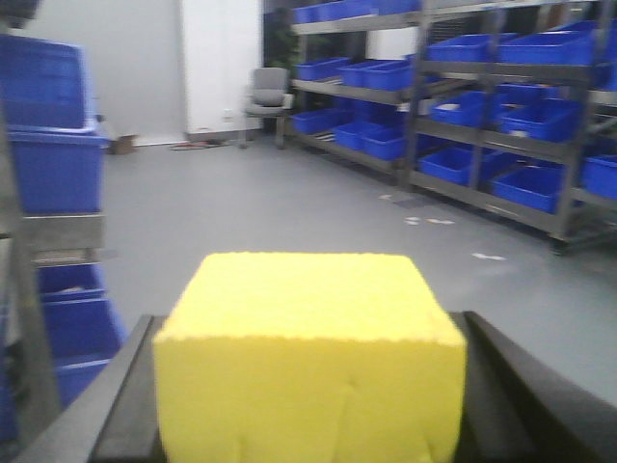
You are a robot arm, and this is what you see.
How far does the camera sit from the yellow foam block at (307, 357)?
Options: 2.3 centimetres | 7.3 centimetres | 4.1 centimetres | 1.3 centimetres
7.3 centimetres
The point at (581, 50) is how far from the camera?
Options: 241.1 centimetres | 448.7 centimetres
241.1 centimetres
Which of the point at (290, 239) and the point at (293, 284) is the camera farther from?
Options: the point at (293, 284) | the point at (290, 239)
the point at (290, 239)
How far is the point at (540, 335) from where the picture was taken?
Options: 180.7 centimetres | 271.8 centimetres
180.7 centimetres
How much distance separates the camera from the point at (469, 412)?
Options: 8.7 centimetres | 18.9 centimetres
8.7 centimetres
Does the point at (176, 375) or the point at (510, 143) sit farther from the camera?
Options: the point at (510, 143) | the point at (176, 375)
the point at (510, 143)
